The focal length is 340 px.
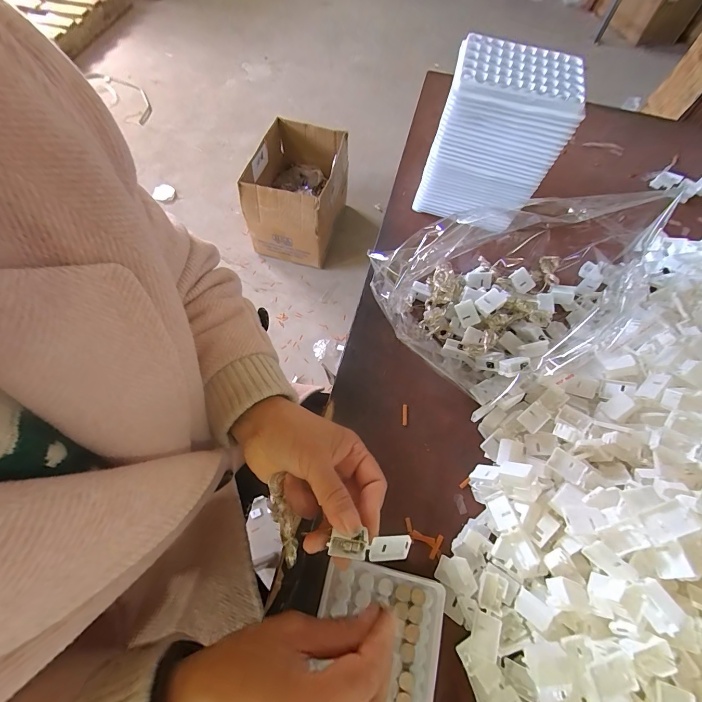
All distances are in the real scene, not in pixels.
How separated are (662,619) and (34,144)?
0.447m

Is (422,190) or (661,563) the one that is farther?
(422,190)

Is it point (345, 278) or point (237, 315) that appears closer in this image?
point (237, 315)

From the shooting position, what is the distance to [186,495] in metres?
0.214

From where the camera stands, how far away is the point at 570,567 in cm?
25.4

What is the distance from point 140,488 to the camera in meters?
0.192

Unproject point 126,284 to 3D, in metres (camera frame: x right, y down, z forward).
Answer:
(-0.139, -0.041, 0.208)

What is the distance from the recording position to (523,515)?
0.899 ft

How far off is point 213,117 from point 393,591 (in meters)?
2.110

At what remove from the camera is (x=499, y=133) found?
0.351 metres

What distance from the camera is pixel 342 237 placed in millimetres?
1409

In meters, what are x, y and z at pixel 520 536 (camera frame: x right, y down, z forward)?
(0.135, 0.148, 0.268)

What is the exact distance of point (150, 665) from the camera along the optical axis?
0.202 metres

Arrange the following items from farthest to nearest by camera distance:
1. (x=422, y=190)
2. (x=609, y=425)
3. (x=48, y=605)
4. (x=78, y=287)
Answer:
(x=422, y=190) > (x=609, y=425) > (x=78, y=287) > (x=48, y=605)

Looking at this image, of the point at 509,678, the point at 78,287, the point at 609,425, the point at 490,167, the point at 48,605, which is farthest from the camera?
the point at 490,167

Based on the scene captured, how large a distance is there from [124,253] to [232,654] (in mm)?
250

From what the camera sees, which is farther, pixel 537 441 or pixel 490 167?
pixel 490 167

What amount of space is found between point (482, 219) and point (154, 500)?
45.9cm

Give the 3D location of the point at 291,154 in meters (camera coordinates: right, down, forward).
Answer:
(-0.229, -0.762, 1.302)

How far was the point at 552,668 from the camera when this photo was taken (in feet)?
0.718

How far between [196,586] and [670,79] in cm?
179.1

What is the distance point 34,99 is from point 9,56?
19 millimetres

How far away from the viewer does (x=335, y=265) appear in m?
1.402
